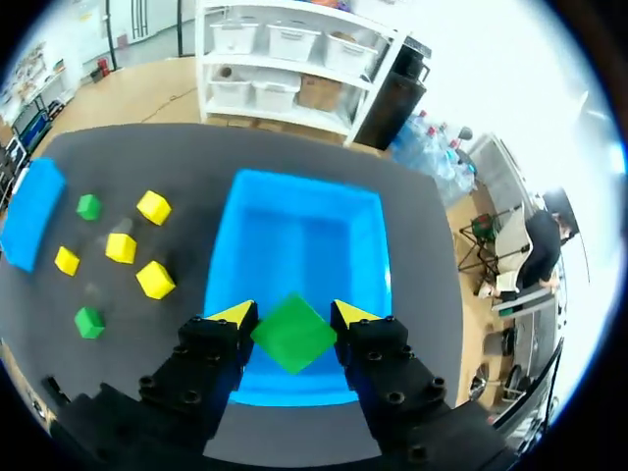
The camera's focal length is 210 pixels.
The difference in camera distance, pixel (x=373, y=294) minus the green cube at (x=291, y=337), is 11.2 cm.
The depth at pixel (x=322, y=185) is 22.8 cm.
A straight line from pixel (x=428, y=112) to the green cube at (x=291, y=337) would be 198.0 cm long.
In the comparison between pixel (x=193, y=70) and pixel (x=356, y=288), the closer to the camera is pixel (x=356, y=288).
In the real scene, pixel (x=254, y=111) and pixel (x=322, y=185) are separated by 129.7 cm, point to point.
